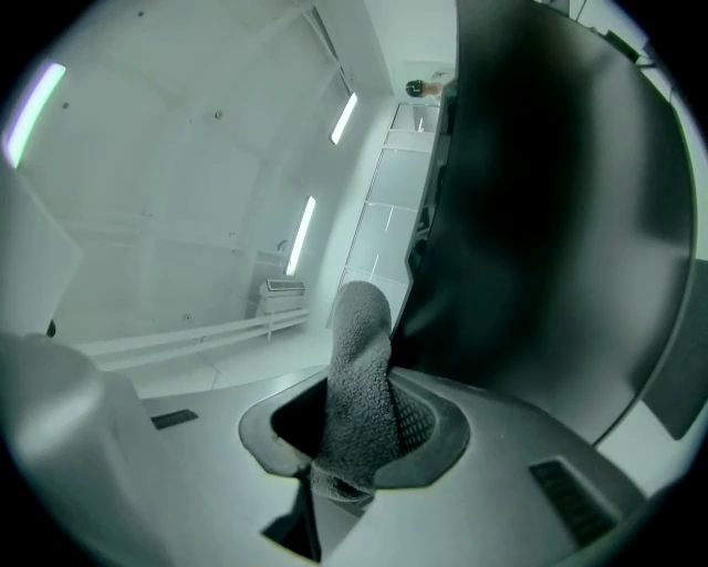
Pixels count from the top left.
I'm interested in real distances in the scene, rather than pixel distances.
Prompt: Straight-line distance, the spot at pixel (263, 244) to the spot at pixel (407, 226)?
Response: The distance of the spot at pixel (263, 244) from the spot at pixel (407, 226) is about 2.45 meters.

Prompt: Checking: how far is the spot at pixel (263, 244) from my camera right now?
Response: From the lens, the spot at pixel (263, 244) is about 2.67 meters away.

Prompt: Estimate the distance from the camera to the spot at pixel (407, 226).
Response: Seen from the camera, the spot at pixel (407, 226) lies at a depth of 2.54 meters.

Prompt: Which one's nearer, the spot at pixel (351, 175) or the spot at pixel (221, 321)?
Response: Of the spot at pixel (351, 175) and the spot at pixel (221, 321), the lower depth value goes to the spot at pixel (221, 321).

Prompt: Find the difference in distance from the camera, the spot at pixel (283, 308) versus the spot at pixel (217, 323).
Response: The front-to-back separation from the spot at pixel (217, 323) back to the spot at pixel (283, 308) is 0.71 meters.

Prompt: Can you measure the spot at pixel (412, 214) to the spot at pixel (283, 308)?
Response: The distance separating the spot at pixel (412, 214) and the spot at pixel (283, 308) is roughly 2.70 meters.

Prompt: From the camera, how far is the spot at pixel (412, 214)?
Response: From where the picture was taken, the spot at pixel (412, 214) is about 2.51 meters away.

